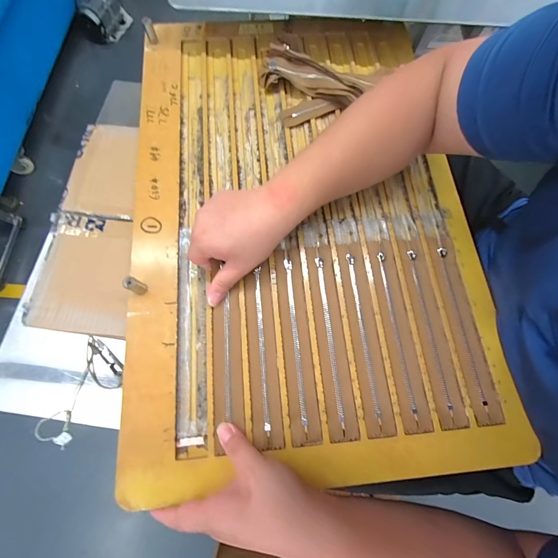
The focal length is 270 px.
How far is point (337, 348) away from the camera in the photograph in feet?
1.03

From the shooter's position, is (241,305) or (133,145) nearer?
(241,305)

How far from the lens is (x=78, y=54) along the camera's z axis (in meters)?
1.42

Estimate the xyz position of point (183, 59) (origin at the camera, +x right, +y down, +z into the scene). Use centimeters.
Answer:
(-15.7, -36.0, 43.6)

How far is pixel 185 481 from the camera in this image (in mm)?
273

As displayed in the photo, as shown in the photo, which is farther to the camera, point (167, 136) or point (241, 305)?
point (167, 136)

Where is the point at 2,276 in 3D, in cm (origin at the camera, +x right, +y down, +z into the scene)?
(-116.7, -1.3, 112.3)

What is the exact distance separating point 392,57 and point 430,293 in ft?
1.45

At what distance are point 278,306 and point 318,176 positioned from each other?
0.16 m

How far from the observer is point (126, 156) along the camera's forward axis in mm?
420

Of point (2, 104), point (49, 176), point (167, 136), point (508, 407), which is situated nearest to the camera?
point (508, 407)

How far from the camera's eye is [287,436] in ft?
0.94

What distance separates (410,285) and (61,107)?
1886mm

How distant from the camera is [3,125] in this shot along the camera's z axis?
1111 millimetres

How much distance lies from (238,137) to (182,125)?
0.09 meters

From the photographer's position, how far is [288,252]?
35.1 centimetres

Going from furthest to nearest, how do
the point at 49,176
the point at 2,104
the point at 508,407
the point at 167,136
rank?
the point at 49,176 > the point at 2,104 > the point at 167,136 > the point at 508,407

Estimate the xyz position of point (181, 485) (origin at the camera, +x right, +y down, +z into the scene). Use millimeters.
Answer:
(-100, 211, 272)

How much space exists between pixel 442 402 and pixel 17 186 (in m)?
1.77

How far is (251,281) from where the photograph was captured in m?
0.33

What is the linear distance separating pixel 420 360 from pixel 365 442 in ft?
0.37

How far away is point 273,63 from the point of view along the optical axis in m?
0.42

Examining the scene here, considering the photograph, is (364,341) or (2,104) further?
(2,104)
